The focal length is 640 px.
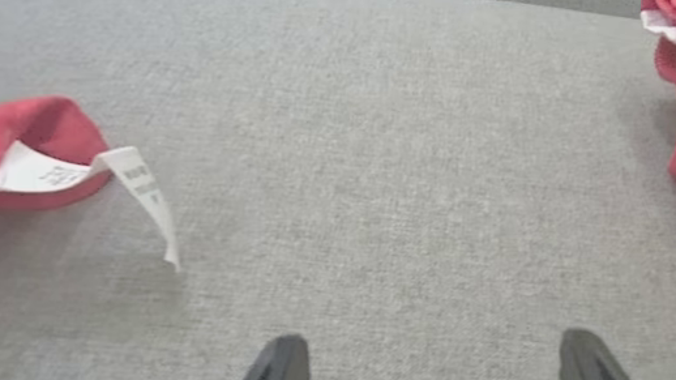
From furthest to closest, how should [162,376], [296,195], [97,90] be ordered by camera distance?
[97,90] → [296,195] → [162,376]

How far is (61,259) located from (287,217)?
0.209 feet

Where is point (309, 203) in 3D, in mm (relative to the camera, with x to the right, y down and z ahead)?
(-8, 4, 206)

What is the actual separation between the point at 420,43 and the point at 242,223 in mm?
147

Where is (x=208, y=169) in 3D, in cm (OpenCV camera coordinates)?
(-4.2, -0.6, 22.2)

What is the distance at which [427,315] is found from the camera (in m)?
0.169

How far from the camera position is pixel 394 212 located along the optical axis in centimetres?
20.3

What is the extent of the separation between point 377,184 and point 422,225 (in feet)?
0.079

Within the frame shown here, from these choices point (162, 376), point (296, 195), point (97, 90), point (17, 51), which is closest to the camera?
point (162, 376)

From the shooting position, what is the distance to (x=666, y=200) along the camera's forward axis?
0.206 m

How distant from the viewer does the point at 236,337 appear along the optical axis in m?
0.166

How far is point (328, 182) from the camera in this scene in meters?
0.215

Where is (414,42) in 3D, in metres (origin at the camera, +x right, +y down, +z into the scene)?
(0.036, -0.067, 0.308)

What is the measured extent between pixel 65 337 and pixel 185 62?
147 millimetres

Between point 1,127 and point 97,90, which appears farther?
point 97,90

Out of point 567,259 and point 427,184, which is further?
point 427,184

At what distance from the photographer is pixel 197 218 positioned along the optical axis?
0.663 ft

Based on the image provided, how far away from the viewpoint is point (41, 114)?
0.198 meters

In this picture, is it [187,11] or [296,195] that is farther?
[187,11]

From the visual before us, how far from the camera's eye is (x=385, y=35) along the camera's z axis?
312mm

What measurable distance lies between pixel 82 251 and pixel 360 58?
5.81 inches

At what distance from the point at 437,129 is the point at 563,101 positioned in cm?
6.0

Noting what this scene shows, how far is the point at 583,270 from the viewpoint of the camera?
181 millimetres
